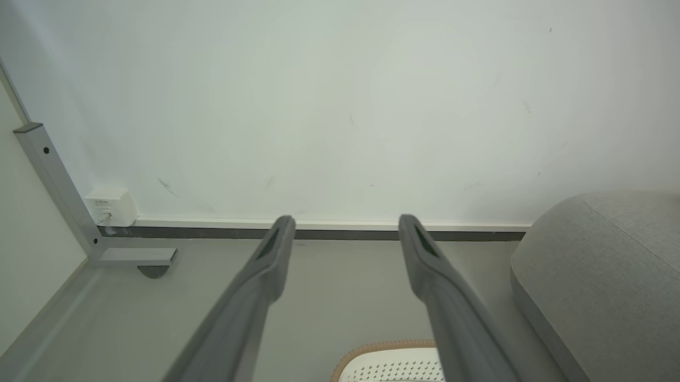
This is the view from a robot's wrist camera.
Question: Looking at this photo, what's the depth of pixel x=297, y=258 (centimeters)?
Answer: About 76.2 centimeters

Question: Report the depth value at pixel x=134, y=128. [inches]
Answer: About 23.6 inches

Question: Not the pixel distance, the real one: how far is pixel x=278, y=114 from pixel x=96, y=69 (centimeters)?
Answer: About 39.1 centimeters

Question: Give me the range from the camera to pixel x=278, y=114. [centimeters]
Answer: About 60.5 centimeters

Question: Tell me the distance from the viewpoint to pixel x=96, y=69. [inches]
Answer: About 20.6 inches

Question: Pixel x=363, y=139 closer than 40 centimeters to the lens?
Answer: No

